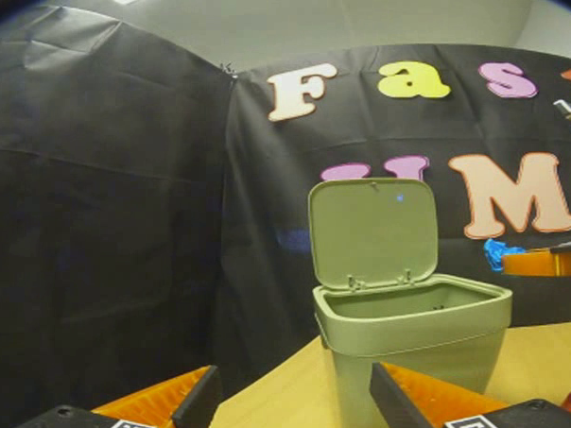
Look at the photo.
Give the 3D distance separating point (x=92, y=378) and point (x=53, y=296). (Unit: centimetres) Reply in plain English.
Point (x=92, y=378) and point (x=53, y=296) sit about 20.6 cm from each other.
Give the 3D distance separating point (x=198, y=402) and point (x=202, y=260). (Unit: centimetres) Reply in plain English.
Point (x=198, y=402) and point (x=202, y=260) sit about 76.8 cm from each other.
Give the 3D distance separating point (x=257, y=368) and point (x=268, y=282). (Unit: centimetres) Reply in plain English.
Point (x=257, y=368) and point (x=268, y=282) sit about 35.6 cm from each other.
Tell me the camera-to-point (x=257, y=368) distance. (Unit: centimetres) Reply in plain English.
Along the camera's viewing axis, point (x=257, y=368) is 91.5 cm out.
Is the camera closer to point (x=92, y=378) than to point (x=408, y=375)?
Nope.
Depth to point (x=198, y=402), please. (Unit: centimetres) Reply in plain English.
In this image, the depth of point (x=198, y=402) is roughly 9.9 cm.
